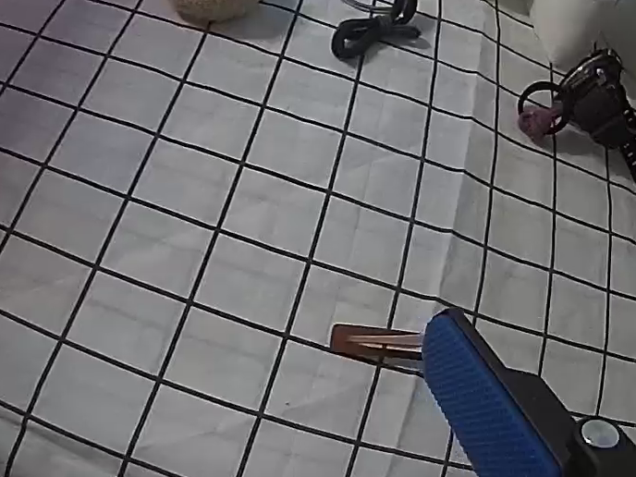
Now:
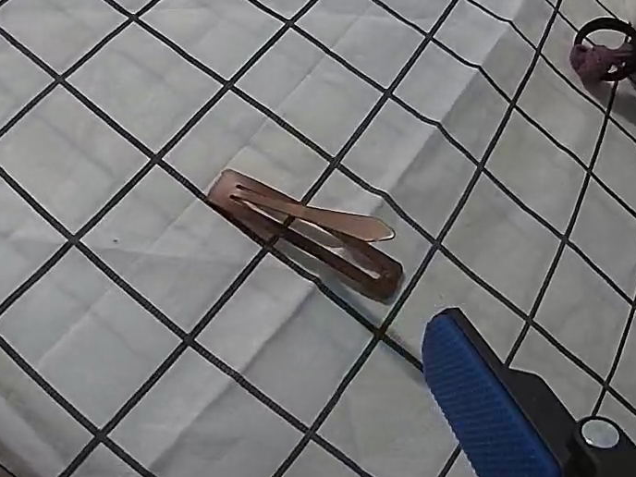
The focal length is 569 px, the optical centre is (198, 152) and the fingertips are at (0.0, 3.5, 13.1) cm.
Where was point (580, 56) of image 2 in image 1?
[525, 122]
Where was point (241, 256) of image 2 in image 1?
[366, 377]
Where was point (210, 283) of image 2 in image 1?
[355, 403]
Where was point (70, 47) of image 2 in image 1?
[183, 272]
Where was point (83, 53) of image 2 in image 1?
[195, 273]
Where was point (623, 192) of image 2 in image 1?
[580, 214]
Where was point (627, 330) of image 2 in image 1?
[608, 311]
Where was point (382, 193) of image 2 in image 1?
[433, 297]
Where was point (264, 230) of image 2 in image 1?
[374, 356]
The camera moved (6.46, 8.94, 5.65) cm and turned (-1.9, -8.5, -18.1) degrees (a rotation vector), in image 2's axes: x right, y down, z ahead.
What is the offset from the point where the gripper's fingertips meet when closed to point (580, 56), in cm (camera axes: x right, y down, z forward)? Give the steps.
Match in image 1: (525, 122)
Lens distortion: too large to triangulate
Depth by eye ≈ 22.5 cm
Right of the camera ≈ 18.3 cm
Down from the camera ≈ -4.6 cm
From the fingertips = (right, down, depth) - fingertips = (18.3, -4.6, 22.5) - (0.0, 3.5, 13.1) = (18.3, -8.1, 9.4) cm
Between the fingers? no
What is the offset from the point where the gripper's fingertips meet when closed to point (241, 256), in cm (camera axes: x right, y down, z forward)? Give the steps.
Match in image 1: (366, 377)
Lens distortion: too large to triangulate
Depth by eye ≈ 17.8 cm
Right of the camera = (x - centre x) · depth / focal length = (241 - 198) · 17.8 / 569 = 1.3 cm
Down from the camera = (y - centre y) · depth / focal length = (256 - 152) · 17.8 / 569 = 3.3 cm
From the fingertips = (right, down, depth) - fingertips = (1.3, 3.3, 17.8) - (0.0, 3.5, 13.1) = (1.3, -0.2, 4.7) cm
Between the fingers? no
